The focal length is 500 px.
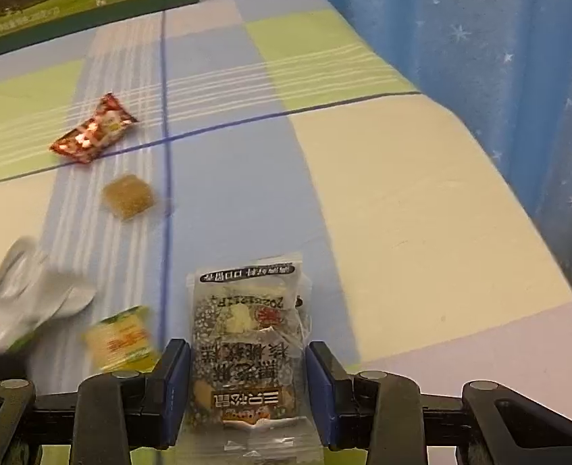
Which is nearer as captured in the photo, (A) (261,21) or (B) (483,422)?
(B) (483,422)

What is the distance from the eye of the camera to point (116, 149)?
0.988ft

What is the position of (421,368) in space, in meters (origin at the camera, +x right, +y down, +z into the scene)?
(0.051, 0.050, 0.178)

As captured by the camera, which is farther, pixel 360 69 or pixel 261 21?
pixel 261 21

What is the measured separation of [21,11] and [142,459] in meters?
0.491

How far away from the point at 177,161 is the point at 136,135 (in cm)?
4.7

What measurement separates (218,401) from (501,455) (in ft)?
0.279

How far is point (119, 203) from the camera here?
248mm

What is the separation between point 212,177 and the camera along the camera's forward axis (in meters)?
0.271

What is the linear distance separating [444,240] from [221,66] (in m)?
0.227

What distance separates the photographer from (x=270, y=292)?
0.515 feet

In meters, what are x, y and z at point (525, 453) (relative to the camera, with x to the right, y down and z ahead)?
(0.036, 0.033, 0.064)

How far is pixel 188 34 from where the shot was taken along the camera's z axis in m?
0.423

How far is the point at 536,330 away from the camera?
0.182 meters

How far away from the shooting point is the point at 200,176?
10.69 inches

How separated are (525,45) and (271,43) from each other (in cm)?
48.1

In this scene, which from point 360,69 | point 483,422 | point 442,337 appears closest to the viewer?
point 483,422

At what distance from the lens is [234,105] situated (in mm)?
321

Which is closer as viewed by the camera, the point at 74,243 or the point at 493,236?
the point at 493,236

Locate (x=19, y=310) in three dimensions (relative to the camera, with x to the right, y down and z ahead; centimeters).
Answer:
(-10.6, 3.2, 18.2)

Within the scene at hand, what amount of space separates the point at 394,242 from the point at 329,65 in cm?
17.7

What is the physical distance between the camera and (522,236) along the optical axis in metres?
0.219

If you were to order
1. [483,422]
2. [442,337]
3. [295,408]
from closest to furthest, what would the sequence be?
[483,422] < [295,408] < [442,337]
